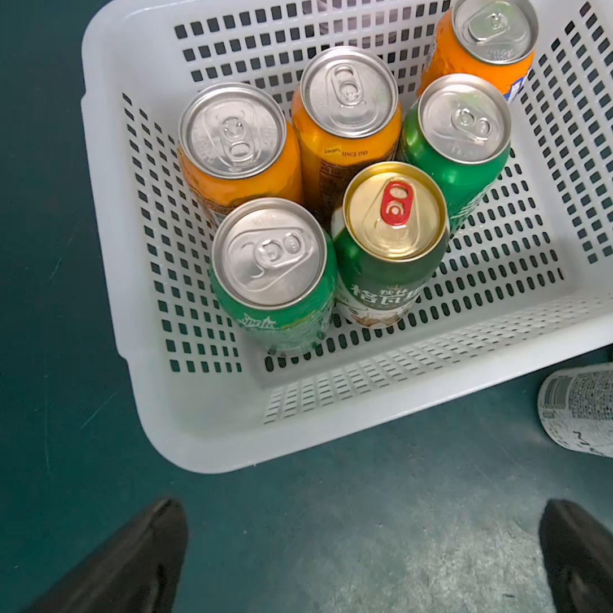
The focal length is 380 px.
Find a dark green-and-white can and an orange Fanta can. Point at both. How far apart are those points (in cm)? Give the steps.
Dark green-and-white can: pixel (273, 255), depth ≈ 18.3 cm
Orange Fanta can: pixel (488, 29), depth ≈ 22.4 cm
Difference in the image plane ≈ 17.5 cm
Depth difference = 22.4 - 18.3 = 4.1 cm
Distance = √(difference in the image plane² + depth difference²) = √(17.5² + 4.1²) = 18.0 cm
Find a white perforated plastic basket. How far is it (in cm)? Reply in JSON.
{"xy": [604, 240], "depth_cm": 29.6}
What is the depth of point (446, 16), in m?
0.229
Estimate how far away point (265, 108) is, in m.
0.204
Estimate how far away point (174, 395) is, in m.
0.184
